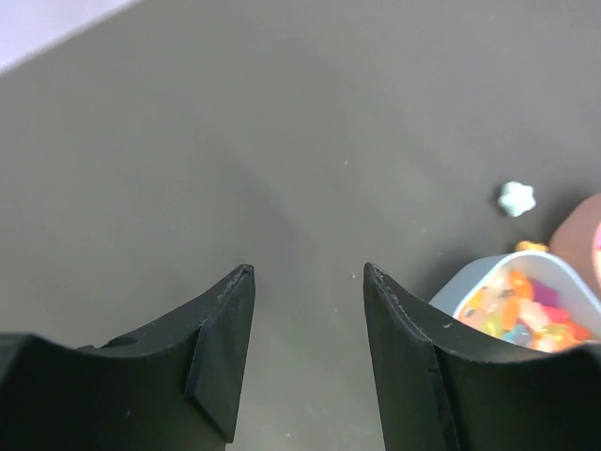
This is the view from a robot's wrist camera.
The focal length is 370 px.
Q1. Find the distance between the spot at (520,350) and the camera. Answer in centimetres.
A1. 6.2 centimetres

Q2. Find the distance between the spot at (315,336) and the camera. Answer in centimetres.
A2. 22.1 centimetres

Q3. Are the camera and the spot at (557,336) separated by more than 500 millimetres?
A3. no

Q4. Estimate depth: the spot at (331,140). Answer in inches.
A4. 9.6 inches

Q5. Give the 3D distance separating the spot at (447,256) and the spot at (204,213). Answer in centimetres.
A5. 16.1 centimetres

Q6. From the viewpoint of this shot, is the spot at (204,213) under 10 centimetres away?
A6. no

